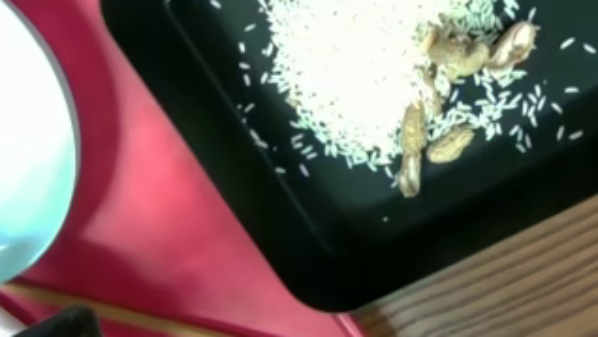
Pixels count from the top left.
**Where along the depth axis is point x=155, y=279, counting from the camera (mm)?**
357

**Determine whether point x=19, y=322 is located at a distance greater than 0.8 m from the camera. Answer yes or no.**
No

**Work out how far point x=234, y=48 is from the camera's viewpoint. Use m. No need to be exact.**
0.30

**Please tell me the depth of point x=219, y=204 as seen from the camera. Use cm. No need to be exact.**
33

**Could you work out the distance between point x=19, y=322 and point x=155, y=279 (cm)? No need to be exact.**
9

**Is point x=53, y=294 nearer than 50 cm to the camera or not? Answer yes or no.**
Yes

